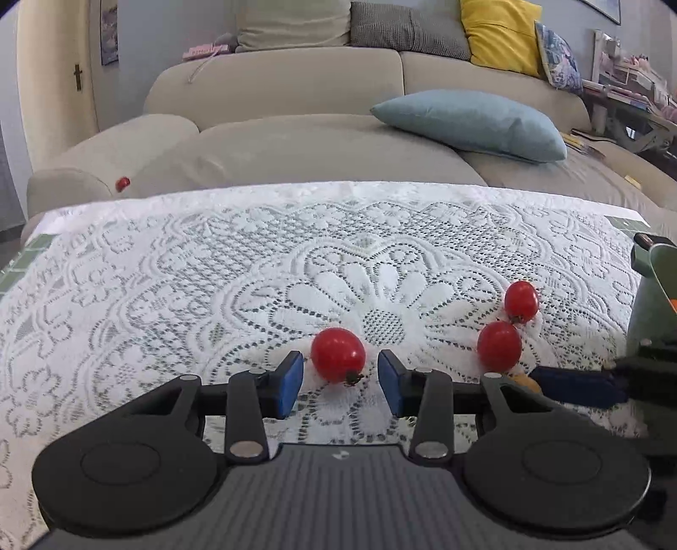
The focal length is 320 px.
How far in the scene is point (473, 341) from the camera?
20.0 centimetres

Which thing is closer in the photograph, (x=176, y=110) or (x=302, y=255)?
(x=302, y=255)

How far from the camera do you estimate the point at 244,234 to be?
0.313 meters

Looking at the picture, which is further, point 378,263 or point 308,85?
point 308,85

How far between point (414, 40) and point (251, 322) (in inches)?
48.59

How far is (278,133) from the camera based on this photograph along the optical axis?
0.647 meters

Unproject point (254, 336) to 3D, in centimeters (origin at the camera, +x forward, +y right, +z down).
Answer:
(20.3, -5.7, 3.6)

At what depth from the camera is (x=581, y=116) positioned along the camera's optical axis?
3.329 ft

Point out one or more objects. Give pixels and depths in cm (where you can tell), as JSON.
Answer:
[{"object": "red cherry tomato", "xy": [339, 354], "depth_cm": 16.6}, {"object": "lace tablecloth", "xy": [212, 296]}, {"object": "blue cushion", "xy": [470, 123], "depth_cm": 57.3}, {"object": "beige sofa", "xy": [296, 144], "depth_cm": 57.4}, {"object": "small red ball", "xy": [123, 183], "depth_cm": 52.7}]

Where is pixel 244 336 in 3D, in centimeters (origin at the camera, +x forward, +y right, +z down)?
(20.3, -6.4, 3.6)

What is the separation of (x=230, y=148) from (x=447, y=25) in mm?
1064

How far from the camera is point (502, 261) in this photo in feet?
0.912

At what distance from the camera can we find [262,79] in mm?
925

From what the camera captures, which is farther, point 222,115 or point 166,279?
point 222,115

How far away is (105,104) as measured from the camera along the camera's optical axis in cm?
173.6

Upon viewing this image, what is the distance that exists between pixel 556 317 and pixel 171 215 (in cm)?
43.5

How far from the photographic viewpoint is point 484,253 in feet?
0.951

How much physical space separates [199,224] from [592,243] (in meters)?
0.498
